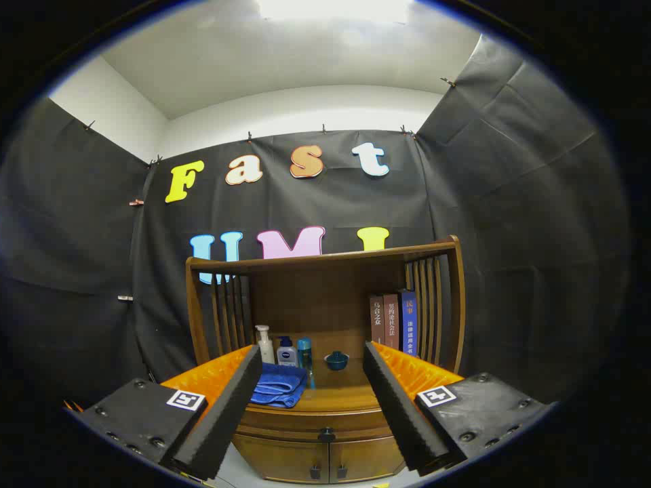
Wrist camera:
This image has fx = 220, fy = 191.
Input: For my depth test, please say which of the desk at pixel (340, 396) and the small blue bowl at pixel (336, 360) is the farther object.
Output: The small blue bowl.
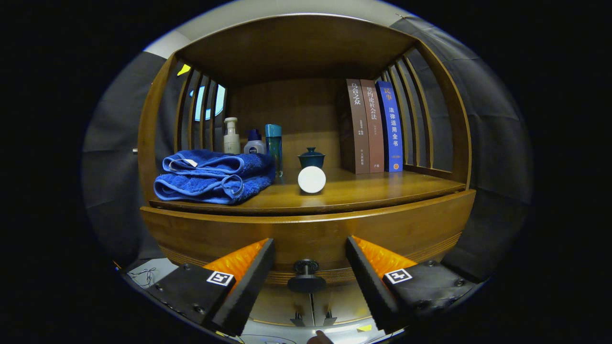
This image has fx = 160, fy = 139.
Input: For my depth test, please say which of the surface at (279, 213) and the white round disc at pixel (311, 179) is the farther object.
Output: The white round disc at pixel (311, 179).
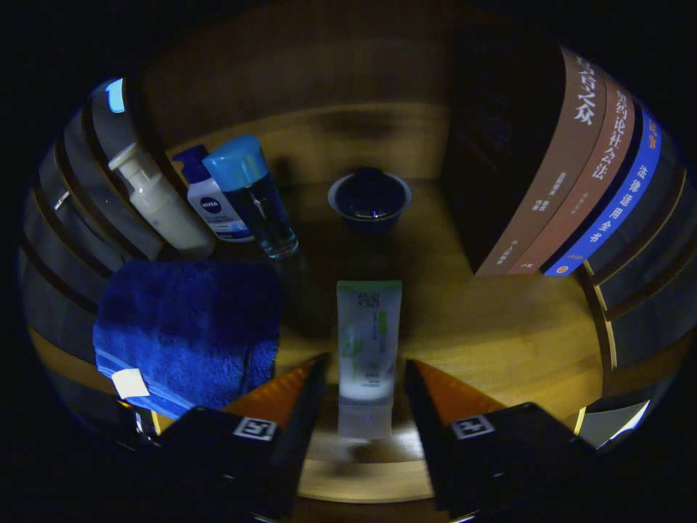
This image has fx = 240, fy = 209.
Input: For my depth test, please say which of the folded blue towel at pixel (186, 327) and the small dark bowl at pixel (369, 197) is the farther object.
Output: The small dark bowl.
